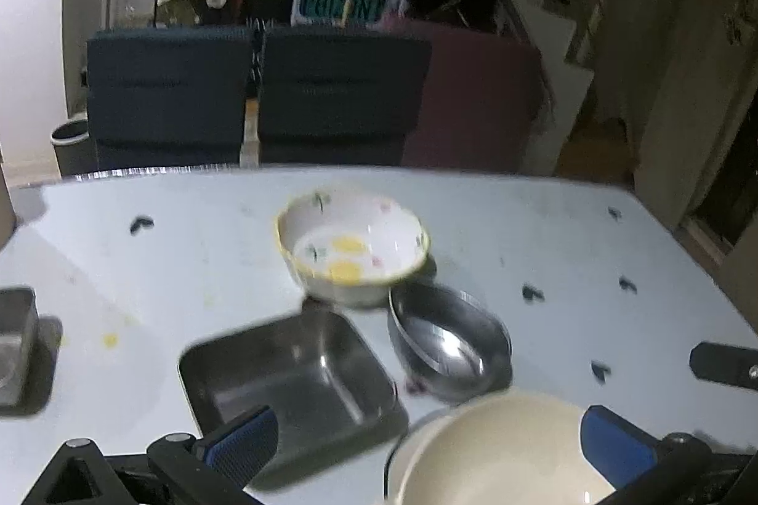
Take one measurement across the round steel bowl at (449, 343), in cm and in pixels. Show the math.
Real size ≈ 9.0 cm
Edges: (397, 353), (498, 320)
Size in pixels = √((498 − 397)² + (353 − 320)²) = 106 px
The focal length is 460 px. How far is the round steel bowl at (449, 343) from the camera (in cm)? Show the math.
Depth = focal length × real size ÷ size in pixels = 460 × 9.0 ÷ 106 = 39.1 cm
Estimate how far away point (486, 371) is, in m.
0.37
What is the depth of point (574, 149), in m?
2.54
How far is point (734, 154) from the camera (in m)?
2.06
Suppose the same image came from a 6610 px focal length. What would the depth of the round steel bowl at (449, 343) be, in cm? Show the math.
Depth = focal length × real size ÷ size in pixels = 6610 × 9.0 ÷ 106 = 561.2 cm
